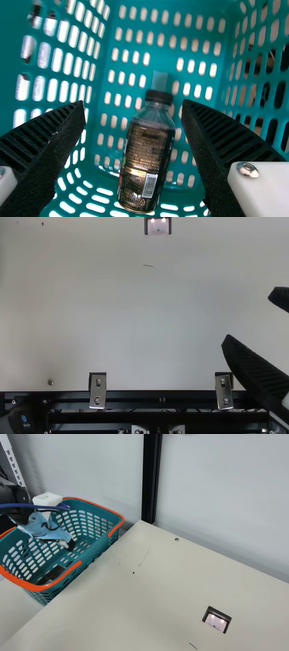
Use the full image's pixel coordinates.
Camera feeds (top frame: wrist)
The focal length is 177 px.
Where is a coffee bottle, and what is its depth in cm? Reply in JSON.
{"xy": [147, 158], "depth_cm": 22.9}
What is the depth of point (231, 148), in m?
0.084
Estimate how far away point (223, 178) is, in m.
0.072
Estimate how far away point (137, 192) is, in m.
0.231
